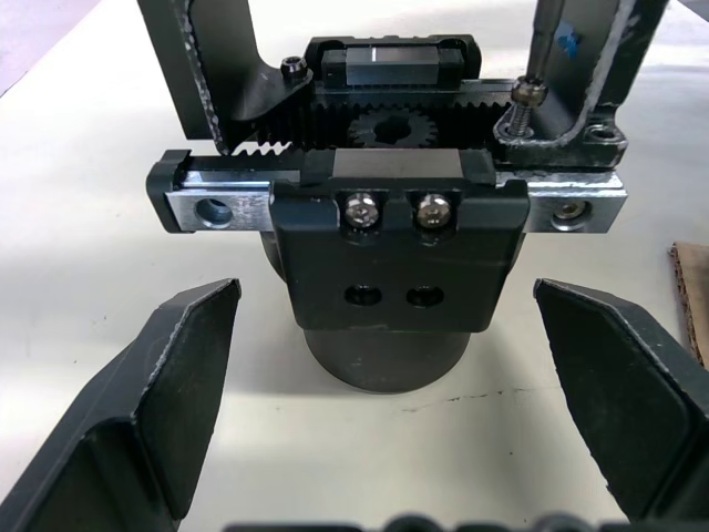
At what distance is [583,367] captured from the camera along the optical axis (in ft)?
0.27

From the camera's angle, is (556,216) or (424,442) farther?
(424,442)

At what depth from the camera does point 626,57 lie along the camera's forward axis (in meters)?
0.06

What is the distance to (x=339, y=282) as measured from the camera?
0.07 m

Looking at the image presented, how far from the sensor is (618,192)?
0.234 feet

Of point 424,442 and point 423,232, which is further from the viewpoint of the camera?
point 424,442

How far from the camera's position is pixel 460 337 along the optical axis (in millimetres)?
108

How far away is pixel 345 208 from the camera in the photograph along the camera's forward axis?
0.07 m

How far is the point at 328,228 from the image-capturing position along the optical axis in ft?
0.21

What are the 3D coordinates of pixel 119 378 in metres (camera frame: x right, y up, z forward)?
(-0.034, -0.016, 0.063)

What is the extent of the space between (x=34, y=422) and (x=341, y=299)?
9.8 cm

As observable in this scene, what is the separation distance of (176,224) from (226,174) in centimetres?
1.3

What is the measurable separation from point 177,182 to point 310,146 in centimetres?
3.2

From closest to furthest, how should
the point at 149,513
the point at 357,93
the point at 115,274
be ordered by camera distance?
the point at 149,513 < the point at 357,93 < the point at 115,274

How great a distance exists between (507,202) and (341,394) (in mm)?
76

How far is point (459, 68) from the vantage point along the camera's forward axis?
91 millimetres

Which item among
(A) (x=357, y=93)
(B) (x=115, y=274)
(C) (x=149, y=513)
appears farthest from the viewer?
(B) (x=115, y=274)

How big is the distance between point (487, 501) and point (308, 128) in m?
0.09

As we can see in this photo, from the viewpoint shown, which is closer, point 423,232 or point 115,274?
point 423,232

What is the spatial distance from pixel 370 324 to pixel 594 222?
4.3 centimetres

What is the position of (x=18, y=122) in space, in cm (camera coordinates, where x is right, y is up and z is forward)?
(-17.0, 7.2, 22.0)

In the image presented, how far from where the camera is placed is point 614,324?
0.07m

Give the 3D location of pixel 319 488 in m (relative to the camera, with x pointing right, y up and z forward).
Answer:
(-0.008, -0.053, 0.105)
